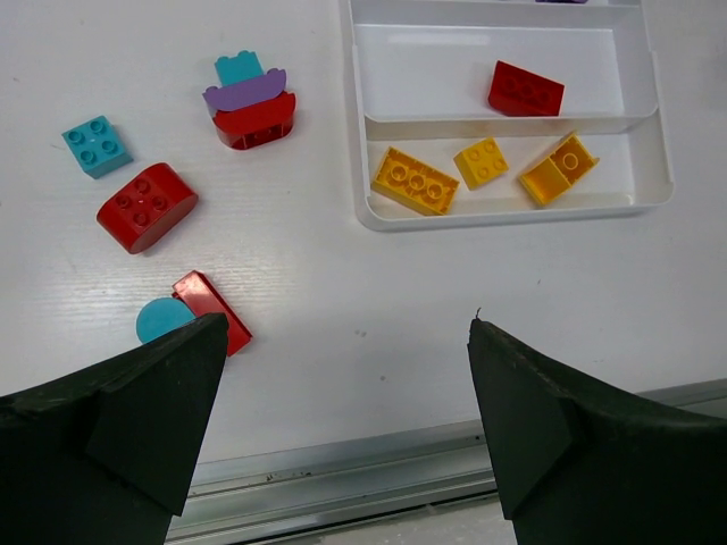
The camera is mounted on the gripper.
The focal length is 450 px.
In OpenGL-style texture coordinates with v = 0 at the bottom of the image, which has the smaller v, the teal disc seen at x=164, y=320 or the red rounded lego seen at x=145, y=206? Answer in JSON.
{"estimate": "the teal disc"}

Copying the photo's arrangement of the metal rail seen at x=375, y=477 and the red rounded lego seen at x=145, y=206 onto a shelf, which side would the red rounded lego seen at x=145, y=206 occupy, left or right? Answer in JSON.
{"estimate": "left"}

After a horizontal flip of the picture, which one should I tell a viewer is the leftmost, the metal rail seen at x=375, y=477 or the teal disc seen at x=164, y=320? Answer in JSON.
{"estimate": "the metal rail"}

